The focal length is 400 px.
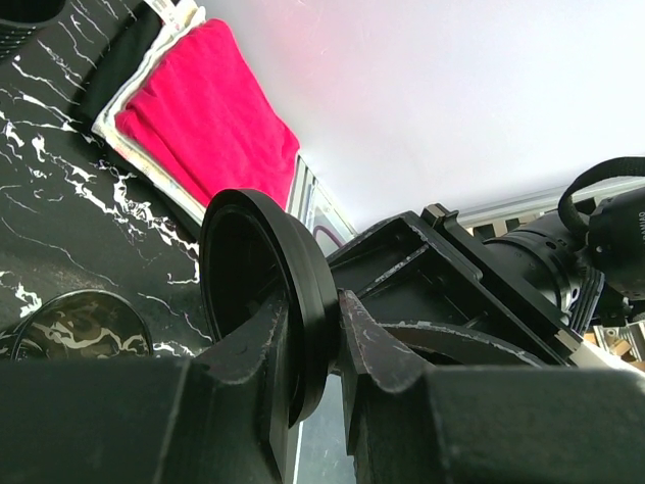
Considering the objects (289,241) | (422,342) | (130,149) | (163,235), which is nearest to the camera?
(289,241)

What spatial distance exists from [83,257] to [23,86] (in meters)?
0.151

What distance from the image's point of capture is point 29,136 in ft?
1.076

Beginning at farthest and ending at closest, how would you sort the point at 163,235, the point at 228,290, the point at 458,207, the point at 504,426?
1. the point at 458,207
2. the point at 163,235
3. the point at 228,290
4. the point at 504,426

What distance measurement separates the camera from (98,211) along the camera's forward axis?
1.210 ft

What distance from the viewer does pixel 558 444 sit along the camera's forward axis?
3.0 cm

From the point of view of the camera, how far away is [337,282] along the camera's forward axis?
183mm

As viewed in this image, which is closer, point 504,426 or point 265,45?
point 504,426

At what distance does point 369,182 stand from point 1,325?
0.646m

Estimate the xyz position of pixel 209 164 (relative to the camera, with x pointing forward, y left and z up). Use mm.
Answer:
(448, 127, 86)

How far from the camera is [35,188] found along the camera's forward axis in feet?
1.060

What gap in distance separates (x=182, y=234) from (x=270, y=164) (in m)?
0.168

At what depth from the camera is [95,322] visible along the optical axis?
342 millimetres

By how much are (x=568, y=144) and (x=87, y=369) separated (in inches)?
32.69

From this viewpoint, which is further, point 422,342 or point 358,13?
point 358,13

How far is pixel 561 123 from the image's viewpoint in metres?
0.666

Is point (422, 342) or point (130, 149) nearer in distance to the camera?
point (422, 342)

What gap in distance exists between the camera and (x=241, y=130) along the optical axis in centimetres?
51.4

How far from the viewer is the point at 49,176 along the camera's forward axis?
0.335 metres

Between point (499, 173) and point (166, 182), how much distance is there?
62.0 cm

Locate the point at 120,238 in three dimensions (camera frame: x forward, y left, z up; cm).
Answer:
(38.4, 19.5, 0.3)

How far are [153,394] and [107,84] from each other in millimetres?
442

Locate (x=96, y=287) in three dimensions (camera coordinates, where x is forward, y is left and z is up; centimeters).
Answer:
(35.1, 20.1, -4.0)
